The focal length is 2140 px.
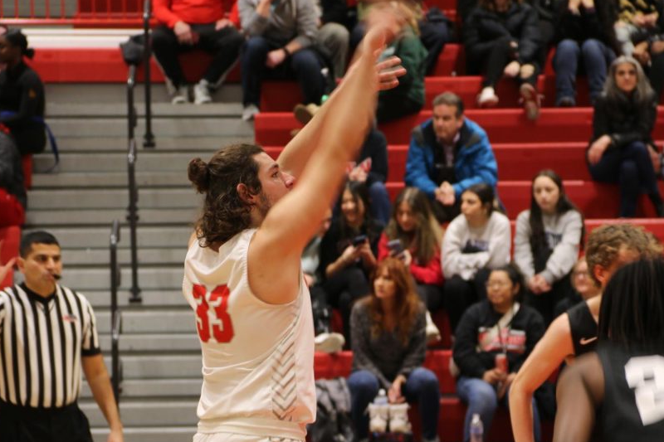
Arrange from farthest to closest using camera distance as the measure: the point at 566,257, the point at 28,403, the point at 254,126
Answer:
the point at 254,126
the point at 566,257
the point at 28,403

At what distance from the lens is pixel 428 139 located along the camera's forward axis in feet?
54.9

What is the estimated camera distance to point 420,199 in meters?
15.6

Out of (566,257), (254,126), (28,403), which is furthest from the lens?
(254,126)

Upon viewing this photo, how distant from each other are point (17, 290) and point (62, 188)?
5.17m

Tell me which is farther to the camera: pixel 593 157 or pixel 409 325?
pixel 593 157

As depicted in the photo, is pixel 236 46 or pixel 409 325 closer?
pixel 409 325

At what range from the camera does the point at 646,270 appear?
5.44 meters

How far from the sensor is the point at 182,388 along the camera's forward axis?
50.7 ft

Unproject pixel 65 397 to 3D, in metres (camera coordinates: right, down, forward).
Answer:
(-1.54, 1.02, 12.39)

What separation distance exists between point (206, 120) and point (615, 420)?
13424 millimetres

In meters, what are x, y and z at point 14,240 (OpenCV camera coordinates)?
(-2.44, 0.15, 16.52)

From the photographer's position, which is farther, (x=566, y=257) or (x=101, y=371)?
(x=566, y=257)

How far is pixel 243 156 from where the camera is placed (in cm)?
672

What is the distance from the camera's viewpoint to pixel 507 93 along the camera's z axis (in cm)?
1934

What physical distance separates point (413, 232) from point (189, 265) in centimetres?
894

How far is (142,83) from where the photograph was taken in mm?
19143

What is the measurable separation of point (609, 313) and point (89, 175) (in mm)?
12599

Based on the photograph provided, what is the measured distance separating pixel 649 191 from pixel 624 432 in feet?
39.3

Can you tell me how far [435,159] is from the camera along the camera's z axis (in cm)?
1677

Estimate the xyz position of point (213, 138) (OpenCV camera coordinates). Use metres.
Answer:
(-1.00, -0.70, 18.22)

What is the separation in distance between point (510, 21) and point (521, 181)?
170cm

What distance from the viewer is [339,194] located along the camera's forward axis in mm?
15836
